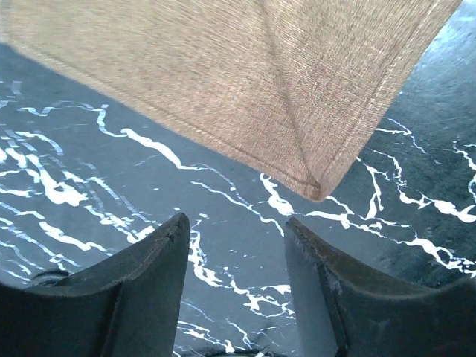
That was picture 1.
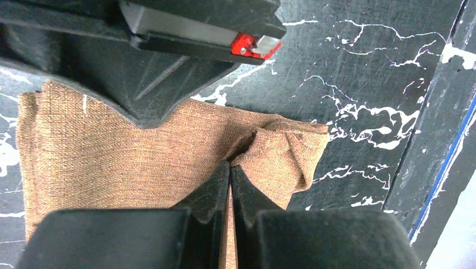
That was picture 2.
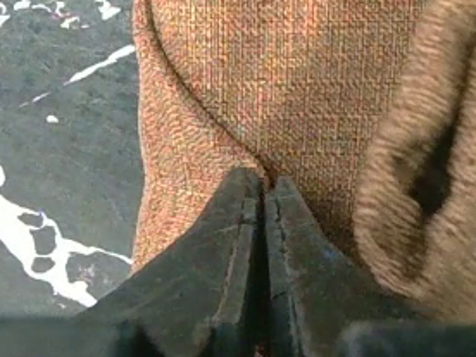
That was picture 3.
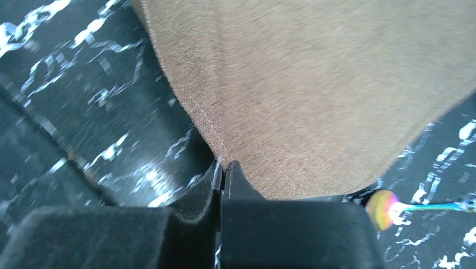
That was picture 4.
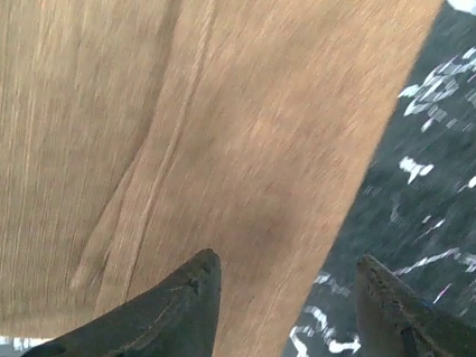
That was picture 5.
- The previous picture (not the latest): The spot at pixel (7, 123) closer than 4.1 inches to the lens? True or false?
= False.
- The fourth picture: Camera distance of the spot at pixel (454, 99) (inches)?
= 11.2
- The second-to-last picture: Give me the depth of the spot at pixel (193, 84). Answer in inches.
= 9.1
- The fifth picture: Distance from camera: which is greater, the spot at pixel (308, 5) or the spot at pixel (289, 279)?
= spot at pixel (289, 279)
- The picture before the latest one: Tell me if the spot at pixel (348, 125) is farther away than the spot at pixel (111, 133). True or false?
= True.
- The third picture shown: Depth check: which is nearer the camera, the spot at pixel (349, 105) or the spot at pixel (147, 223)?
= spot at pixel (349, 105)
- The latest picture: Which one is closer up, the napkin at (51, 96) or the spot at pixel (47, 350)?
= spot at pixel (47, 350)
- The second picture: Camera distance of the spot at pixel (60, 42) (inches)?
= 2.6
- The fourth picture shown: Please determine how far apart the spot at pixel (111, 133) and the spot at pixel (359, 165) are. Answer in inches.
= 9.9
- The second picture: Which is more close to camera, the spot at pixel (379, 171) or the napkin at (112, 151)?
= napkin at (112, 151)
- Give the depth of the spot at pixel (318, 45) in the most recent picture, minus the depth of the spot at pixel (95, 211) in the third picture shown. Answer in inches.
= -1.0
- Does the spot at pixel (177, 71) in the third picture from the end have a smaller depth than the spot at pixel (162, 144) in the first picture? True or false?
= True.
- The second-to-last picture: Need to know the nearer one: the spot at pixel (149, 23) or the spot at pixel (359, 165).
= spot at pixel (149, 23)
